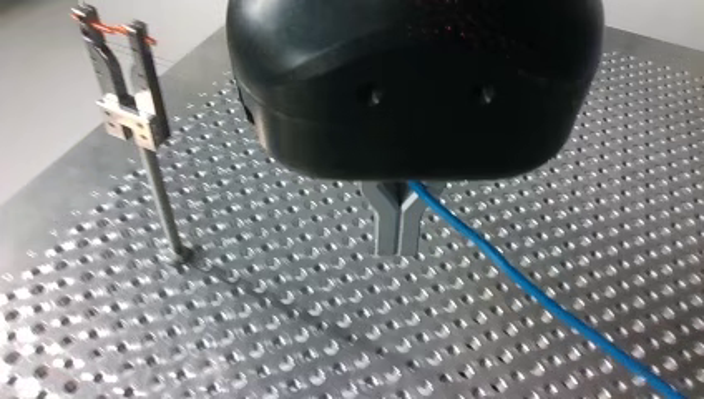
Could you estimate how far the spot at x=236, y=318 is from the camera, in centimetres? 32 cm
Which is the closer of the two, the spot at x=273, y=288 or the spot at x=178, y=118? The spot at x=273, y=288
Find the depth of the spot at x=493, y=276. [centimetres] 36 cm
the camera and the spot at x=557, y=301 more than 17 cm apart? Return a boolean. True
